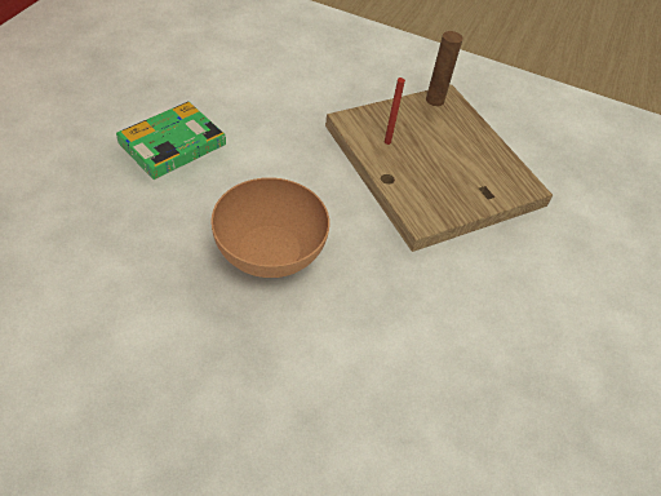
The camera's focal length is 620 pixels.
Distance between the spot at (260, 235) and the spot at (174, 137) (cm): 12.5
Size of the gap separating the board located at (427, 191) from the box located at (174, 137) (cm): 9.6
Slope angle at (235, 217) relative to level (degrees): 53
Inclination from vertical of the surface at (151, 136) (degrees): 90
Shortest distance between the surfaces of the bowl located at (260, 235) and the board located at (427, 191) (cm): 6.4
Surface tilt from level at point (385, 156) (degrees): 0
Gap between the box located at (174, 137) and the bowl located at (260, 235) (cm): 7.7
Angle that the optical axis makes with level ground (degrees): 51
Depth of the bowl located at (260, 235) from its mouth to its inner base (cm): 3.4
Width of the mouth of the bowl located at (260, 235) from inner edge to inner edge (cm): 8.4
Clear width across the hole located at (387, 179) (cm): 1.2
